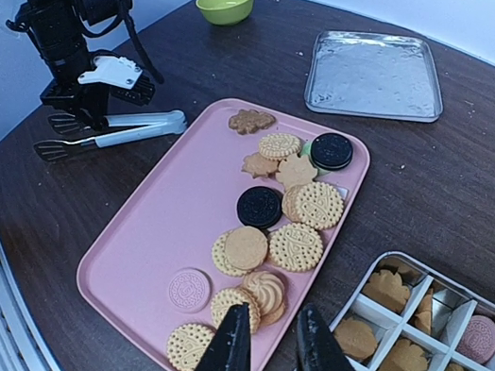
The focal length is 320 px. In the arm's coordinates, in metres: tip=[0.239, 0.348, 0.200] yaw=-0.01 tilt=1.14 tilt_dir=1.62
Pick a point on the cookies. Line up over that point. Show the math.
Cookies: at (296, 247)
Where the gripper would land: (299, 355)
Gap right in the picture ≈ 0.002 m
Gap up in the picture ≈ 0.095 m
Picture right, in the arm's axes = (cos(yaw), sin(yaw)) = (cos(-0.01), sin(-0.01)) = (1.000, -0.010)
Picture up, in the arm's axes = (-sin(yaw), cos(yaw)) = (0.010, 1.000)
Move = gap right × picture right + gap up × picture up = 0.002 × (1.000, -0.010) + 0.095 × (0.010, 1.000) = (0.003, 0.095) m
New position = tip + move = (0.239, 0.348) + (0.003, 0.095) = (0.242, 0.443) m
Length of the move = √(0.003² + 0.095²) = 0.095 m
Already lined up (within 0.02 m)? 0.095 ≥ 0.02, so no
